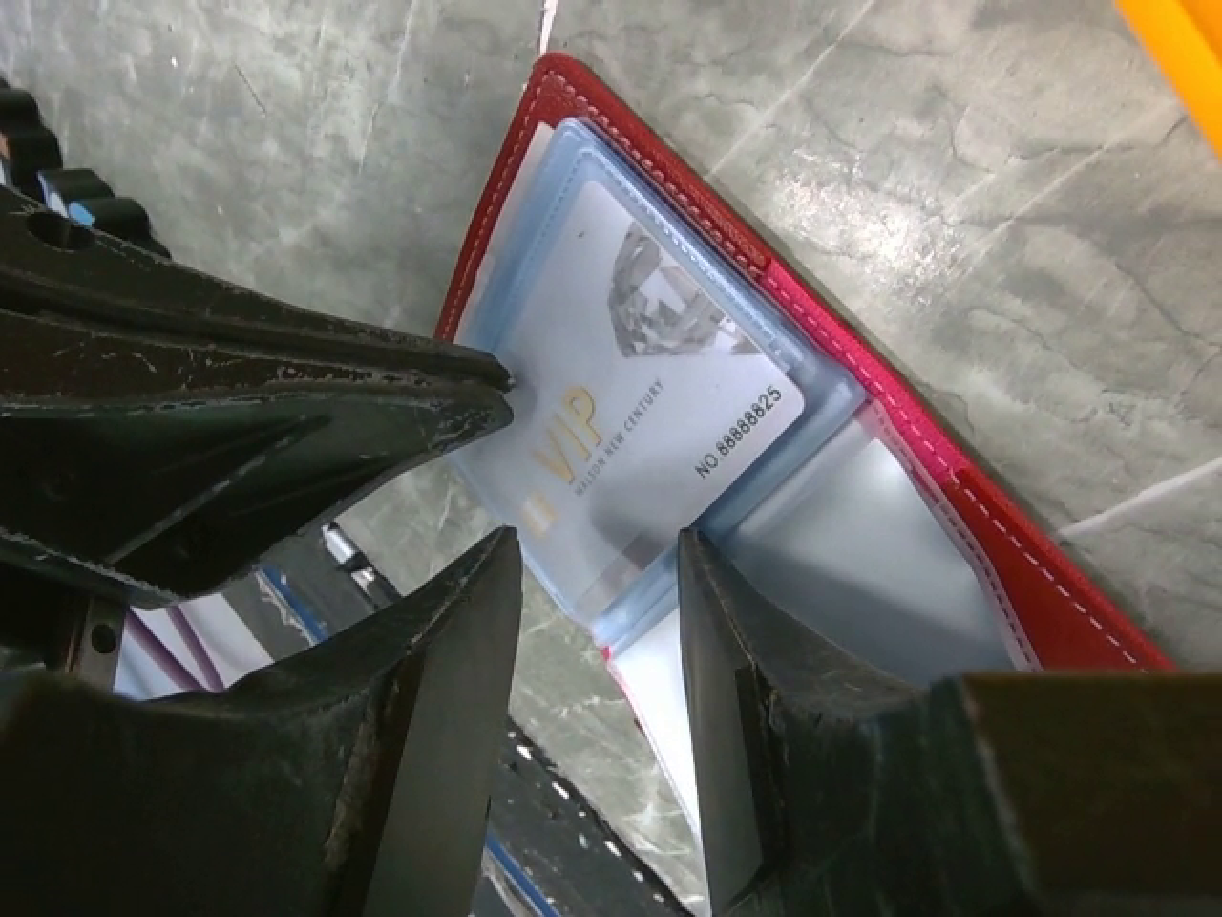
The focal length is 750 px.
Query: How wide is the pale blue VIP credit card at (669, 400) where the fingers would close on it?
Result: 71 mm
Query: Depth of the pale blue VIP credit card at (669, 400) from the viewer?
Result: 135 mm
